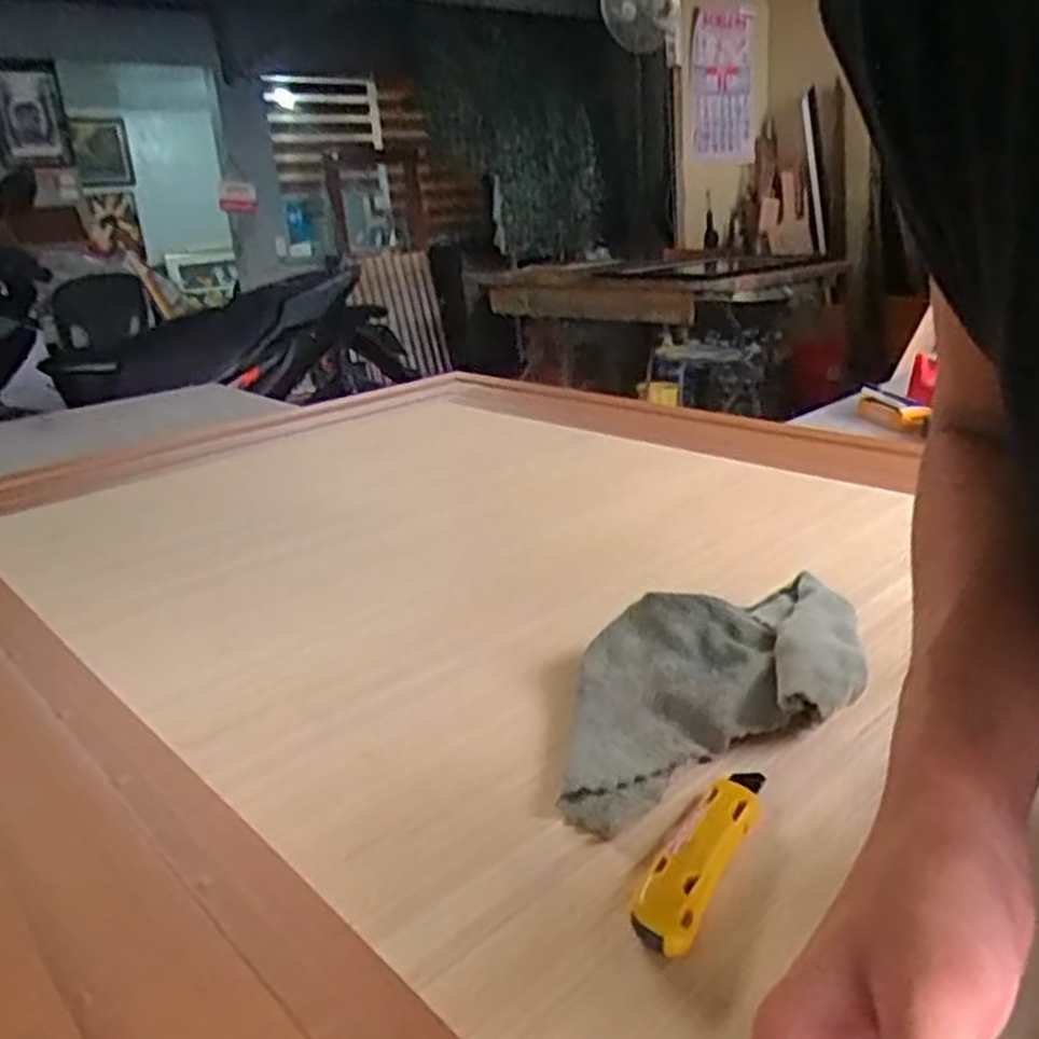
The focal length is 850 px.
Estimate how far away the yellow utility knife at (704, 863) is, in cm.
46.7
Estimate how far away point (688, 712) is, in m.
0.577
